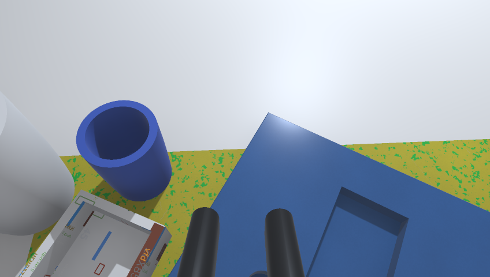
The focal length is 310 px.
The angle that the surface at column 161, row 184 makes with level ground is 87°.
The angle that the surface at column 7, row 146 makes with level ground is 90°.
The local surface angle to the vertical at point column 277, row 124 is 90°.
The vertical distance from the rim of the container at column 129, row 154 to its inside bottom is 4 centimeters.
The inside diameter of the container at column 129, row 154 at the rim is 3 centimeters.
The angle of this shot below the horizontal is 60°.
